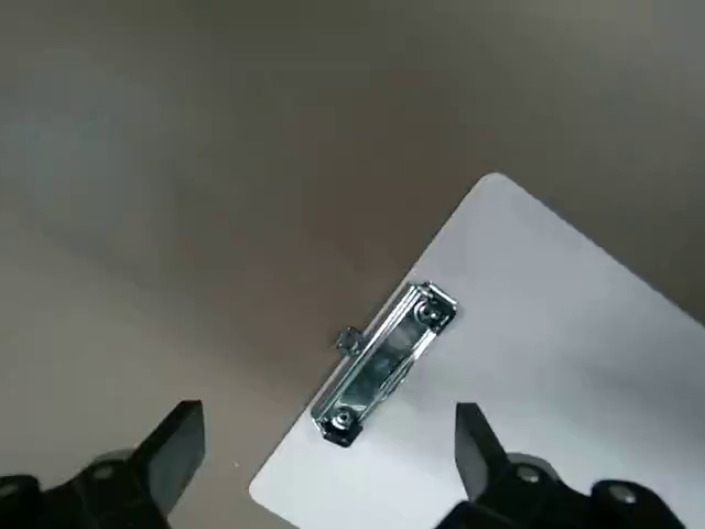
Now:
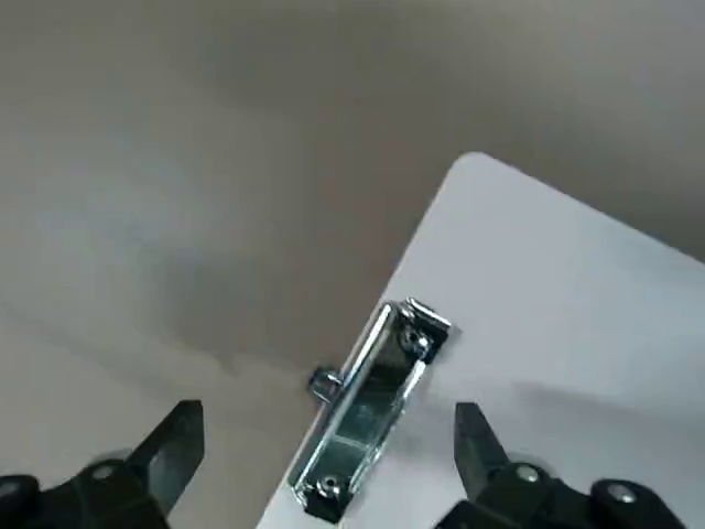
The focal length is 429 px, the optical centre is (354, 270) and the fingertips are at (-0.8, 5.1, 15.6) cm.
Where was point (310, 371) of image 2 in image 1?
[336, 331]
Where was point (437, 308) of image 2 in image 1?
[448, 290]
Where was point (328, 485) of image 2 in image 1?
[342, 419]
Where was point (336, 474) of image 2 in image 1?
[349, 411]
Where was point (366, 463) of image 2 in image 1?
[376, 403]
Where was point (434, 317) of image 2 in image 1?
[445, 298]
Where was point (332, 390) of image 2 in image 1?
[354, 346]
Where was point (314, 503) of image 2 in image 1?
[329, 431]
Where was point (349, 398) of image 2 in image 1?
[369, 353]
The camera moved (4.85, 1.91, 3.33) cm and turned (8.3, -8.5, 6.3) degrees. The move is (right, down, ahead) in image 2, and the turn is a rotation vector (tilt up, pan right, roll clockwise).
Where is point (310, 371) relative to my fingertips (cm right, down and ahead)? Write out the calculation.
In image 1: (336, 331)
Lens distortion: small
With the camera's turn undone = (336, 331) rotated by (-8.3, 8.5, -6.3) degrees = (411, 395)
Disparity in x = 411 - 310 = 101 px
Pixels from centre = 411 - 354 = 57 px
Depth = (focal length * move right - pixels from centre * move ahead) / disparity = (429 * 4.85 - 57 * 3.33) / 101 = (2080.65 - 189.81) / 101 = 1890.84 / 101 = 18.7 cm
Right of the camera = (x - centre x) * depth / focal length = (310 - 354) * 18.7 / 429 = -1.9 cm
Down from the camera = (y - centre y) * depth / focal length = (371 - 270) * 18.7 / 429 = 4.4 cm
From the fingertips = (right, down, depth) - fingertips = (-1.9, 4.4, 18.7) - (-0.8, 5.1, 15.6) = (-1.1, -0.7, 3.1) cm
Would closing now pinch that exact spot? no
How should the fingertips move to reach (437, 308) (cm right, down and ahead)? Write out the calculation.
In image 1: (448, 290)
Lens distortion: small
With the camera's turn undone = (448, 290) rotated by (-8.3, 8.5, -6.3) degrees = (525, 341)
Disparity in x = 525 - 437 = 88 px
Pixels from centre = 525 - 354 = 171 px
Depth = (focal length * move right - pixels from centre * move ahead) / disparity = (429 * 4.85 - 171 * 3.33) / 88 = (2080.65 - 569.43) / 88 = 1511.22 / 88 = 17.2 cm
Right of the camera = (x - centre x) * depth / focal length = (437 - 354) * 17.2 / 429 = 3.3 cm
Down from the camera = (y - centre y) * depth / focal length = (308 - 270) * 17.2 / 429 = 1.5 cm
From the fingertips = (right, down, depth) - fingertips = (3.3, 1.5, 17.2) - (-0.8, 5.1, 15.6) = (4.1, -3.6, 1.6) cm
Would closing now pinch that exact spot? no
